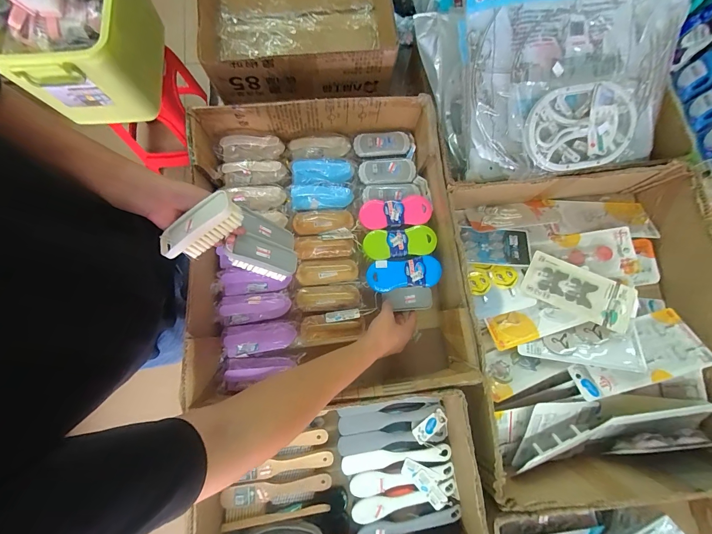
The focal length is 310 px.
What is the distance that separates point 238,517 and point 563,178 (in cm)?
86.0

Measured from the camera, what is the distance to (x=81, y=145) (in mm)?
383

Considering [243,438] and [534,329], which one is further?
[534,329]

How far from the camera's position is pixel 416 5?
80.0 centimetres

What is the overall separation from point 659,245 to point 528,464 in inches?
20.98

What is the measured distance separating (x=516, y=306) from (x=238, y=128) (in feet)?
2.289

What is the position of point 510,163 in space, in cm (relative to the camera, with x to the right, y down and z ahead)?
(30.1, -20.1, 60.4)

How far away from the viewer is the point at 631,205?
70.2 cm

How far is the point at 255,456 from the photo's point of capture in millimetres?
339

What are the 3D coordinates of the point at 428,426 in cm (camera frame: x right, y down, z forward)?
(13.5, 29.7, 57.6)

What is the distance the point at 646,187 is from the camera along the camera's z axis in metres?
0.673

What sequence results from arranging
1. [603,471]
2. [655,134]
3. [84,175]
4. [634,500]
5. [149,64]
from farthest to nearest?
[149,64] → [655,134] → [603,471] → [634,500] → [84,175]

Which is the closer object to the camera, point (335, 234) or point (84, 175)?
point (84, 175)

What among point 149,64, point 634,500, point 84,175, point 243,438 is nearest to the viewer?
point 243,438

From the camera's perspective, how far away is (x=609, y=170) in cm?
59.0

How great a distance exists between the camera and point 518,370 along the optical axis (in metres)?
0.597

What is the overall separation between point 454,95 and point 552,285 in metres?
0.450

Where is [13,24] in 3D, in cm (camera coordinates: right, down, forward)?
(-90.1, -63.8, 81.6)

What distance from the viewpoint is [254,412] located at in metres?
0.367

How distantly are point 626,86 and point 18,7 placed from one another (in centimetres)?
144.7

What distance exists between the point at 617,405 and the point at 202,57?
107.1 cm

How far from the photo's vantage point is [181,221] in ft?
1.430

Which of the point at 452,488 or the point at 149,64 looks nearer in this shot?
the point at 452,488
